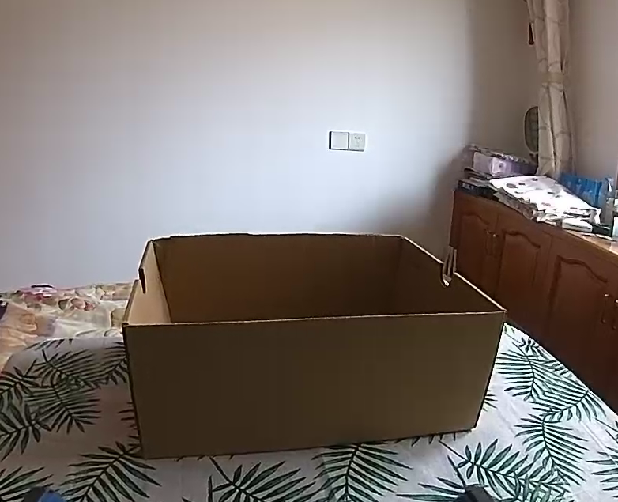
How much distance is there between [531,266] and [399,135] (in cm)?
88.0

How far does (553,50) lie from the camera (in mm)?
1894

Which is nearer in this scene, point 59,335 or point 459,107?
point 59,335

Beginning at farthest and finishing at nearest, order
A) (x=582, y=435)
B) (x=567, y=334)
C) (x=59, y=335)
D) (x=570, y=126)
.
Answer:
(x=570, y=126), (x=567, y=334), (x=59, y=335), (x=582, y=435)

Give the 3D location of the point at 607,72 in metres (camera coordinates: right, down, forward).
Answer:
(1.299, -0.854, 1.743)

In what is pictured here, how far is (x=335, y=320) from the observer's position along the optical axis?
0.342 meters

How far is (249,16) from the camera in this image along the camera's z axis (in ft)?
6.491

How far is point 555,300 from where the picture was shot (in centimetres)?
167.7

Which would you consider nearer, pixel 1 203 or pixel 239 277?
pixel 239 277

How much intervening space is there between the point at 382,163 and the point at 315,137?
344 mm

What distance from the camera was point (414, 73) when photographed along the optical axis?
7.244ft

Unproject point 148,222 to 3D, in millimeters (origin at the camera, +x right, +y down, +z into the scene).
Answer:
(-717, -146, 2126)

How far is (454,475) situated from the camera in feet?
1.161

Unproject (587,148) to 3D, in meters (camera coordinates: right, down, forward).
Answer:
(1.258, -0.528, 1.924)

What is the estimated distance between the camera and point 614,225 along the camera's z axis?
1620mm

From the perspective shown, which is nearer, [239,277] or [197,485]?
[197,485]

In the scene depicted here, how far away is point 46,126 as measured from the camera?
6.203 feet

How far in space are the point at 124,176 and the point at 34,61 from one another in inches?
27.69

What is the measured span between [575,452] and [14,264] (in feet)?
7.601

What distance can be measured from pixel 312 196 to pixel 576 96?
1.367 meters

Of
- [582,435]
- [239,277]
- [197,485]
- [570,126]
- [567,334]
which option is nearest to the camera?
[197,485]

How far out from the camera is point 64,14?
177.1 cm

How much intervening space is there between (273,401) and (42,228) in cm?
205.1
